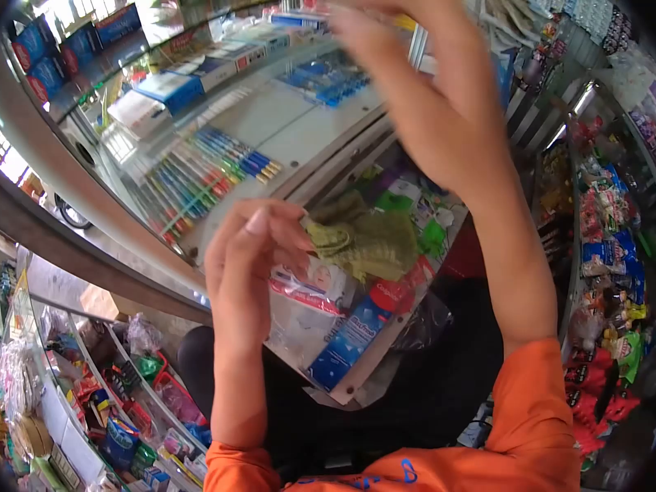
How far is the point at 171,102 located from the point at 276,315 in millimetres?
397

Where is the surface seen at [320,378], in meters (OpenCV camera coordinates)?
(-0.011, 0.199, 0.344)

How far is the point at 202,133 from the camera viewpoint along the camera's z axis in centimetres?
32.0

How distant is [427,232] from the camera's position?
1.524 feet

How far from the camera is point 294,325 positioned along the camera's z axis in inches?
16.30

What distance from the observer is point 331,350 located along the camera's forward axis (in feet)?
1.187

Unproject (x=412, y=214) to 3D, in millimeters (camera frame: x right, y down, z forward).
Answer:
(160, -60, 458)

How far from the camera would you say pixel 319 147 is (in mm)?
326

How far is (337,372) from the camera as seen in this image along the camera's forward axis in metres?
0.349

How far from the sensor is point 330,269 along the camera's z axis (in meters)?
0.425

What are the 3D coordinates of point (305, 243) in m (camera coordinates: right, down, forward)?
(-0.016, -0.002, 0.178)

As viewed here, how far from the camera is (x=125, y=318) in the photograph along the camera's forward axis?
3.196ft

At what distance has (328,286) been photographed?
1.367ft
